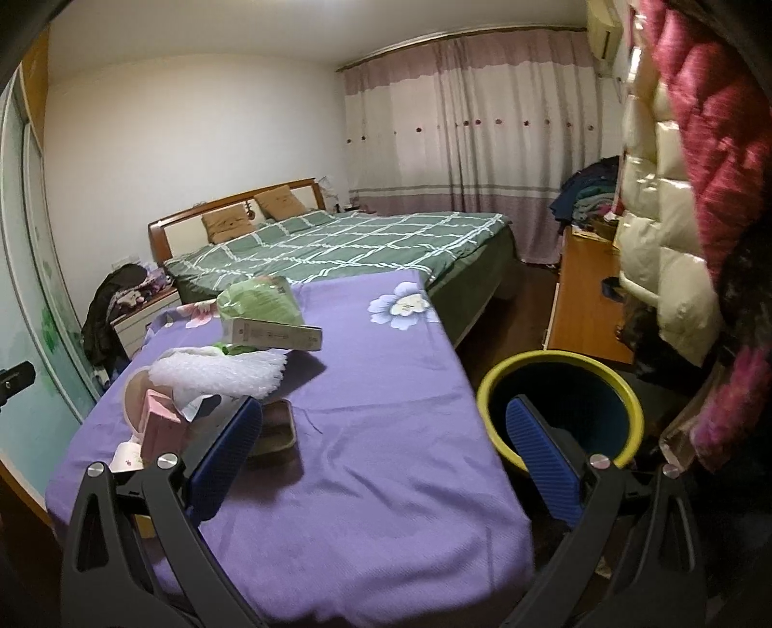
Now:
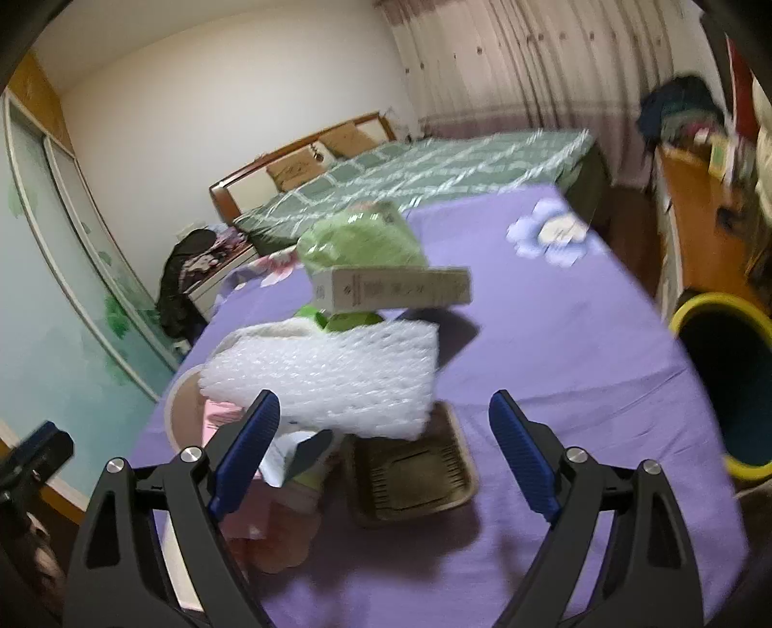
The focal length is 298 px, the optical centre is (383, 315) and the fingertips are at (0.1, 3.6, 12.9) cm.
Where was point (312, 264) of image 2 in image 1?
[224, 315]
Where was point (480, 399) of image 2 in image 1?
[314, 406]
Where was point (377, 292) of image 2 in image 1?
[259, 335]
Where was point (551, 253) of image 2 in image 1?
[395, 321]
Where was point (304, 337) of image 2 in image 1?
[212, 356]
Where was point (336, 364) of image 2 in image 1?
[228, 367]
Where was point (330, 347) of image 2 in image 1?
[226, 361]
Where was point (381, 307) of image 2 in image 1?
[259, 344]
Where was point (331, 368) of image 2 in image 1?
[225, 368]
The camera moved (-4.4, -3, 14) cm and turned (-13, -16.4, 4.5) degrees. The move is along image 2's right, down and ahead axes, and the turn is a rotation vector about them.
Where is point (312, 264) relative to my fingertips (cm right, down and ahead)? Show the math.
Match in image 1: (224, 315)
Lens distortion: too large to triangulate
Estimated depth: about 33.3 cm
Right of the camera: about -8.1 cm
Down from the camera: about -5.9 cm
From the fingertips = (right, down, depth) - fingertips = (-8.1, -5.9, 33.3) - (0.1, 3.6, 12.9) = (-8.2, -9.5, 20.4) cm
Would the fingertips close on that exact spot? no
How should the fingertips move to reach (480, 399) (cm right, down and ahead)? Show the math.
Match in image 1: (314, 406)
Lens distortion: too large to triangulate
Estimated depth: about 19.3 cm
Right of the camera: about 6.8 cm
Down from the camera: about 5.8 cm
From the fingertips = (right, down, depth) - fingertips = (6.8, 5.8, 19.3) - (0.1, 3.6, 12.9) = (6.7, 2.2, 6.4) cm
Would the fingertips close on that exact spot? no
